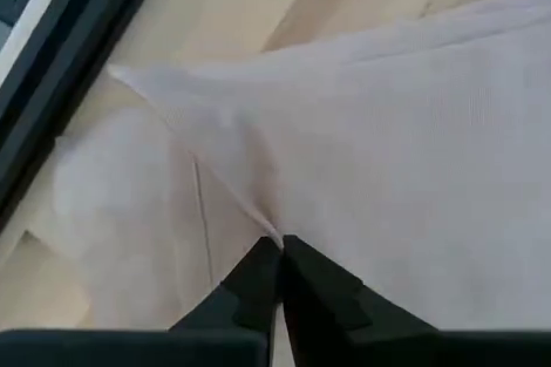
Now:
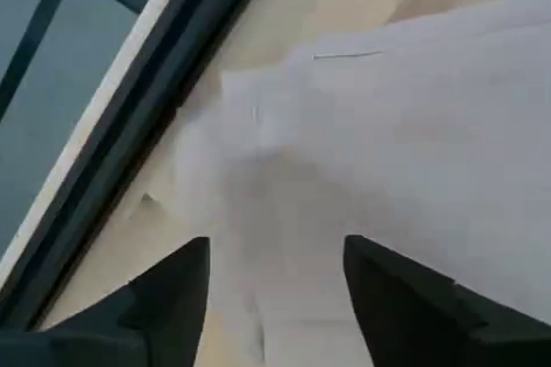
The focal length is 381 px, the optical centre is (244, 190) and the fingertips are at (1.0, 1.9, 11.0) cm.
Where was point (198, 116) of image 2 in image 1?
[89, 133]
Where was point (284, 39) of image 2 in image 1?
[171, 54]
